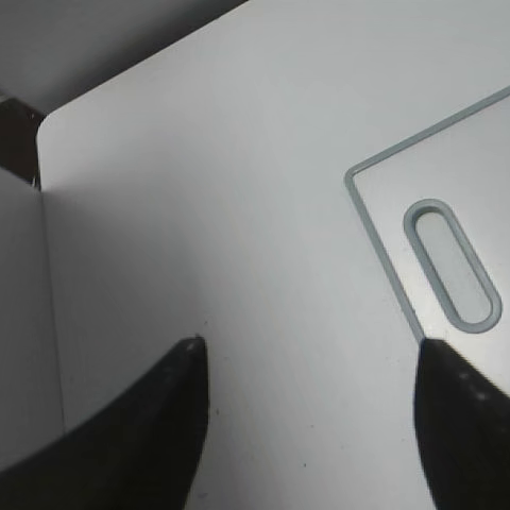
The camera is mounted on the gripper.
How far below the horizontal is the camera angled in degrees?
60
